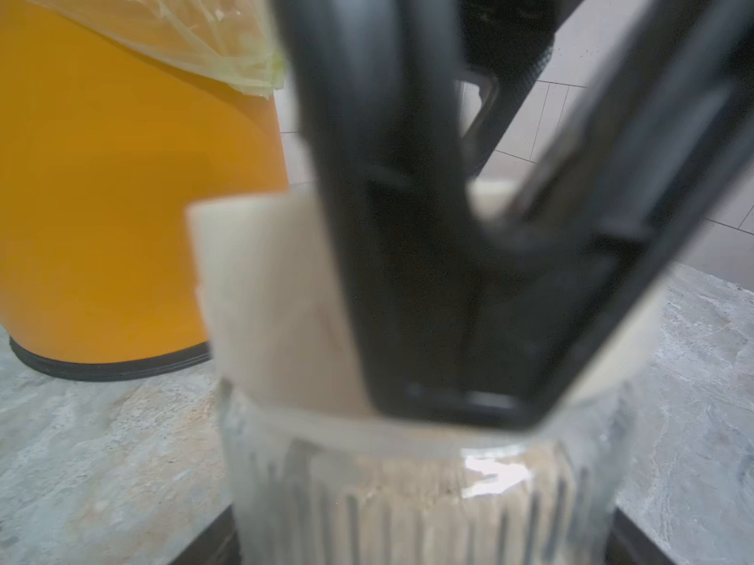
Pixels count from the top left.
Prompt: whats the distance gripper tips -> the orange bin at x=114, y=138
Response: 207 millimeters

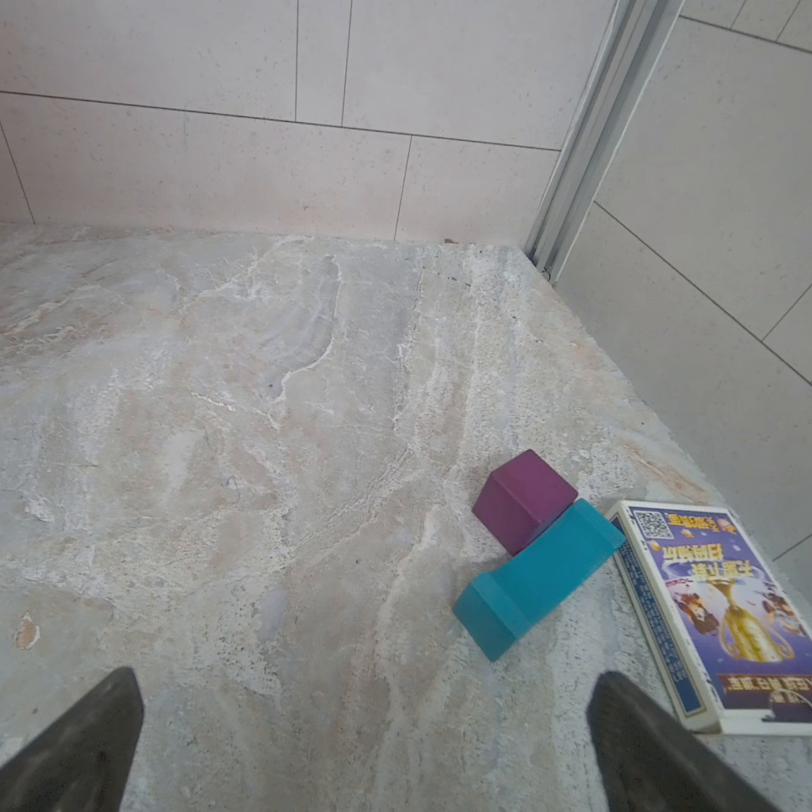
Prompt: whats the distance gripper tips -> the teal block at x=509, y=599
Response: 104 millimeters

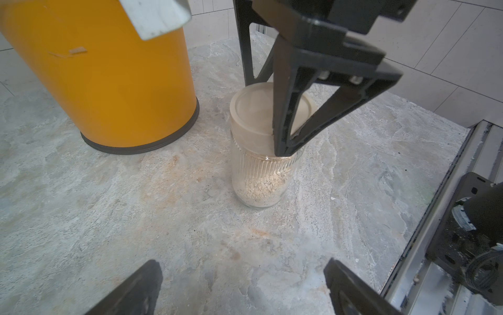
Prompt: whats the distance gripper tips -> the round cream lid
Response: 124 millimeters

